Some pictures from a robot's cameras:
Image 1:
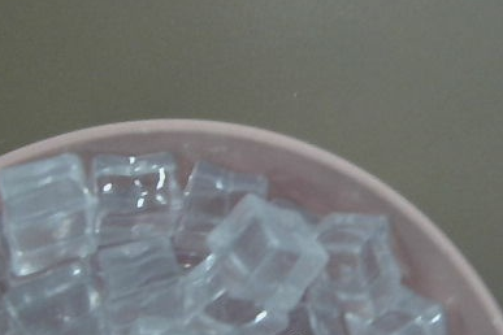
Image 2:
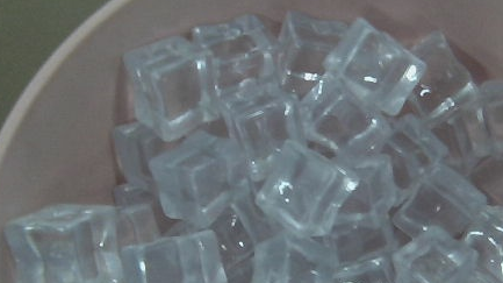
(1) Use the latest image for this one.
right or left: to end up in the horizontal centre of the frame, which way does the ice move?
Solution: left
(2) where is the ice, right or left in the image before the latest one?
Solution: left
